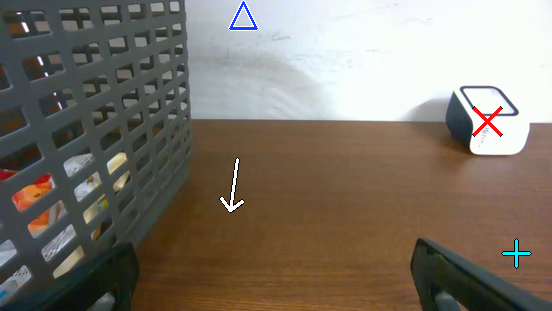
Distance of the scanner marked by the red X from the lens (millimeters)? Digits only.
453
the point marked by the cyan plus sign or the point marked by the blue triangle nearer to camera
point marked by the cyan plus sign
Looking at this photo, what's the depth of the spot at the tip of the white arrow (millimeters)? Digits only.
368
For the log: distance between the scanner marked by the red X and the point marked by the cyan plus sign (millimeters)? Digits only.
239
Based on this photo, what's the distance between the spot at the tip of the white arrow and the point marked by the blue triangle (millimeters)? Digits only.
379
